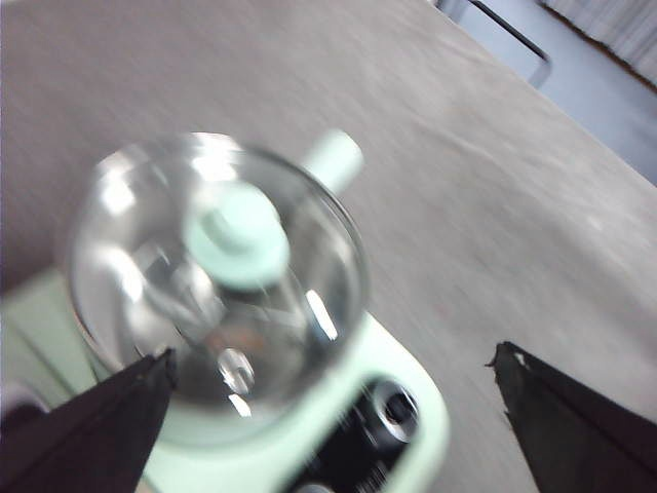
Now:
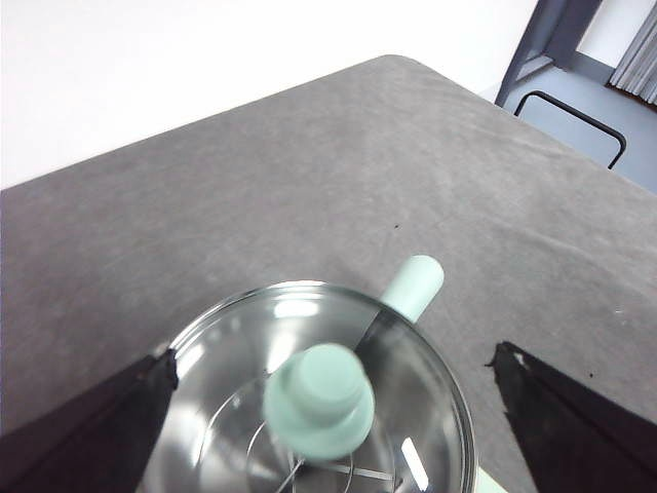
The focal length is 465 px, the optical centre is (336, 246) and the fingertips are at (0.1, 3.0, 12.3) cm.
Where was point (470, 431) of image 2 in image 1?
[366, 273]
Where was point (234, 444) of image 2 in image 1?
[159, 284]
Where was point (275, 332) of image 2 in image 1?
[196, 188]
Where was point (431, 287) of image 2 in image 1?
[350, 165]
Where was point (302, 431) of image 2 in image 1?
[221, 260]
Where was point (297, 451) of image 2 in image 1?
[216, 276]
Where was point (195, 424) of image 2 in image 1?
[122, 267]
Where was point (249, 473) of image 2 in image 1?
[174, 318]
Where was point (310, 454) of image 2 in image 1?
[228, 279]
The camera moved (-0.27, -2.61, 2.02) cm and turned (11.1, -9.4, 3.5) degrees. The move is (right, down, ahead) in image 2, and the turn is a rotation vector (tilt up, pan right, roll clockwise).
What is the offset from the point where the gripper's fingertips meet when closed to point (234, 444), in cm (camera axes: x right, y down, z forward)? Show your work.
Same point in image 1: (159, 284)
Lens distortion: small
With the camera's turn undone = (159, 284) rotated by (-11.1, 9.4, -3.5) degrees = (243, 382)
Disparity in y = 382 − 444 = -62 px
Pixels from centre = 382 − 246 = 136 px
Depth = (focal length × move down − pixels from centre × move ahead) / disparity = (465 × (-2.61) − 136 × 2.02) / (-62) = (-1213.65 − 274.72) / (-62) = -1488.37 / (-62) = 24.0 cm
Right of the camera = (x − centre x) × depth / focal length = (234 − 336) × 24.0 / 465 = -5.3 cm
Down from the camera = (y − centre y) × depth / focal length = (444 − 246) × 24.0 / 465 = 10.2 cm
From the fingertips = (right, down, depth) − fingertips = (-5.3, 10.2, 24.0) − (0.1, 3.0, 12.3) = (-5.4, 7.2, 11.7) cm
Between the fingers? no
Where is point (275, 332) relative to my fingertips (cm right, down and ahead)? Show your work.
Same point in image 1: (196, 188)
Lens distortion: small
With the camera's turn undone = (196, 188) rotated by (-11.1, 9.4, -3.5) degrees = (276, 285)
Disparity in y = 285 − 332 = -47 px
Pixels from centre = 285 − 246 = 39 px
Depth = (focal length × move down − pixels from centre × move ahead) / disparity = (465 × (-2.61) − 39 × 2.02) / (-47) = (-1213.65 − 78.78) / (-47) = -1292.43 / (-47) = 27.5 cm
Right of the camera = (x − centre x) × depth / focal length = (275 − 336) × 27.5 / 465 = -3.6 cm
Down from the camera = (y − centre y) × depth / focal length = (332 − 246) × 27.5 / 465 = 5.1 cm
From the fingertips = (right, down, depth) − fingertips = (-3.6, 5.1, 27.5) − (0.1, 3.0, 12.3) = (-3.7, 2.1, 15.2) cm
Between the fingers? no
